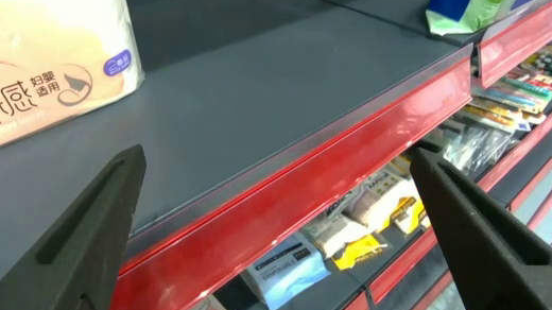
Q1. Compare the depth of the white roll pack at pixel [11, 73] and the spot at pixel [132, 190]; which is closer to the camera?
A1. spot at pixel [132, 190]

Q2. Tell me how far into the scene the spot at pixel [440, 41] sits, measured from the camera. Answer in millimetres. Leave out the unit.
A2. 324

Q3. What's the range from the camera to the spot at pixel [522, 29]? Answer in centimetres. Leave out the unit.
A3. 35.3

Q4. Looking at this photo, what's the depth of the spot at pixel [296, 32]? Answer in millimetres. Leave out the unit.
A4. 336

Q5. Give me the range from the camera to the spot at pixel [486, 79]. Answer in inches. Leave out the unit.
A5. 13.0

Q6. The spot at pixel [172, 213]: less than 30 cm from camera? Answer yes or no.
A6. Yes.

